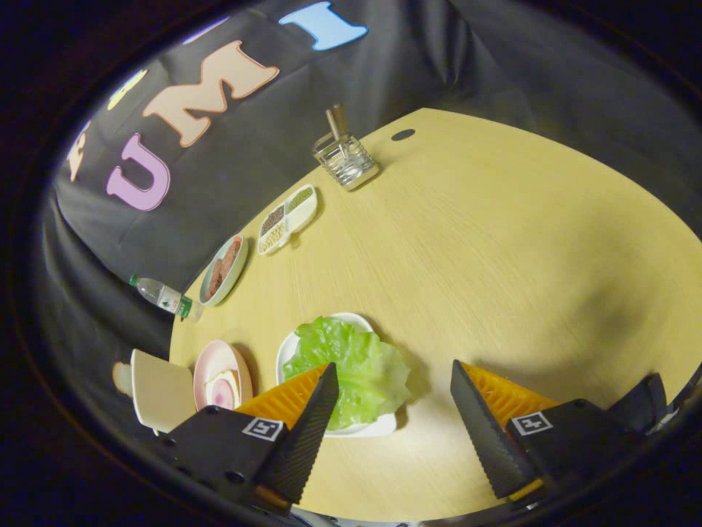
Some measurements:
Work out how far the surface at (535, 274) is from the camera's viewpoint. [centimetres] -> The distance between the camera and the surface at (535, 274) comes out to 15.0 cm.
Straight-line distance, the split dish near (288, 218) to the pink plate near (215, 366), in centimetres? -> The Euclidean distance from the split dish near (288, 218) to the pink plate near (215, 366) measures 35.4 cm.
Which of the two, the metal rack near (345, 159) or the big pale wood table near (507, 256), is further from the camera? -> Seen from the camera, of the metal rack near (345, 159) and the big pale wood table near (507, 256) the further one is the metal rack.
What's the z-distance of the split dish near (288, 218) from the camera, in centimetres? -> The z-distance from the camera to the split dish near (288, 218) is 46.7 cm.
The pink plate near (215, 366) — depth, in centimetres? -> The depth at the pink plate near (215, 366) is 34.8 cm.
